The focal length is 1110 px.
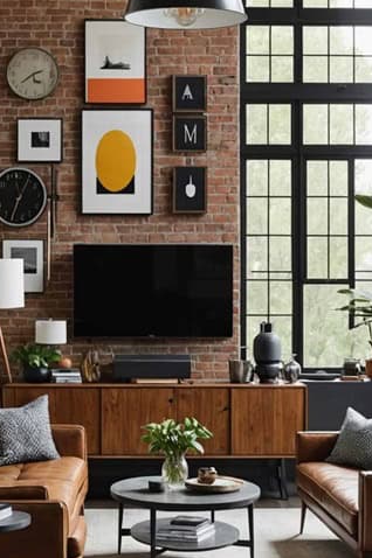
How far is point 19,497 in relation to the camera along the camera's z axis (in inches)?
200

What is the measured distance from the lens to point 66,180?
8.57m

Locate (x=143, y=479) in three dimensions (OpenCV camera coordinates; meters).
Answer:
(-0.25, 1.18, 6.58)

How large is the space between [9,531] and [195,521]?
1614 mm

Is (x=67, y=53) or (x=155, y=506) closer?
(x=155, y=506)

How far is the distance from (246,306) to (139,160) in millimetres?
1432

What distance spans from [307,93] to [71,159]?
1937 millimetres

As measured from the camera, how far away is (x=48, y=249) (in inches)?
337

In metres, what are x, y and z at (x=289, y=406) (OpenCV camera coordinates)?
(0.76, 0.94, 8.13)

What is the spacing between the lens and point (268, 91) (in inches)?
346

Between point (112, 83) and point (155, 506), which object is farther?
point (112, 83)

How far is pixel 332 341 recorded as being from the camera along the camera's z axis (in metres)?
8.81

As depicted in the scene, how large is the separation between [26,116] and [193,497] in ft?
12.3

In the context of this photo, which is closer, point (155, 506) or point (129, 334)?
point (155, 506)

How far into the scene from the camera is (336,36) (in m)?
8.83

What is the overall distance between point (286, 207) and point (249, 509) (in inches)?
130

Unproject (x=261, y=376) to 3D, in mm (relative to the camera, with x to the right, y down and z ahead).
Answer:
(561, 726, 8269)

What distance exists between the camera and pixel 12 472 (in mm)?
6432

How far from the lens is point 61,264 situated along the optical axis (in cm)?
859

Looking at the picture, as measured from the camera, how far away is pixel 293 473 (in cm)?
872

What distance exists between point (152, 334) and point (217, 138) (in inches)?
63.2
